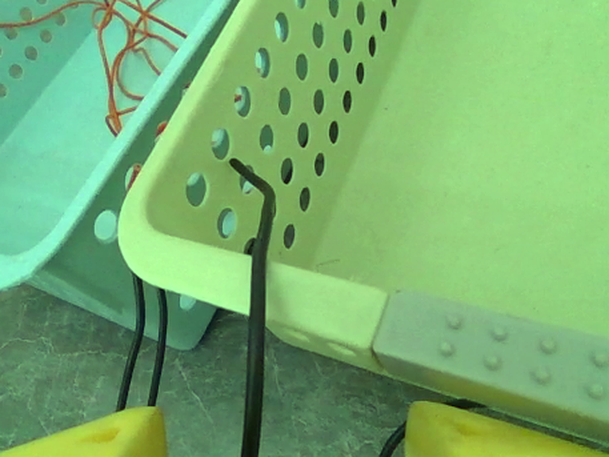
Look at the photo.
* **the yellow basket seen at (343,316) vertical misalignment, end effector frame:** 2cm up
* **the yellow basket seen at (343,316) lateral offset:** 1cm to the right
